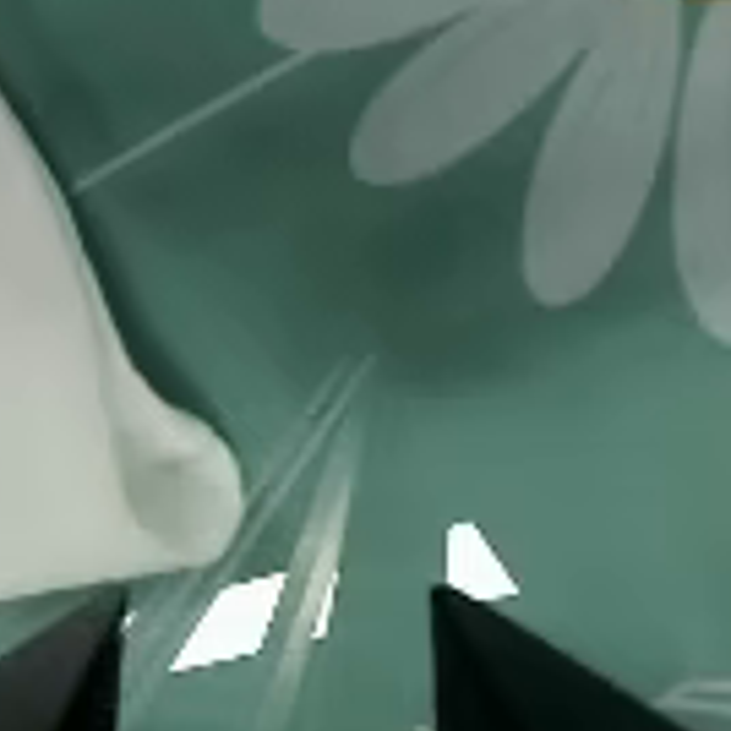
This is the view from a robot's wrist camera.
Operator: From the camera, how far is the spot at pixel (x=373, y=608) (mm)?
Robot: 233 mm.
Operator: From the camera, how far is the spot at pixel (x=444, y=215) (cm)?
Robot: 18.3 cm.
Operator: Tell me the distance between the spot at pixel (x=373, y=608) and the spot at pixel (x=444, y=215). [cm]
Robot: 8.4 cm.
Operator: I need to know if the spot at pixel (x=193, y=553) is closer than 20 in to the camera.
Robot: Yes.
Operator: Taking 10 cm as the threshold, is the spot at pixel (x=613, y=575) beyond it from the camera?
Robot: Yes.
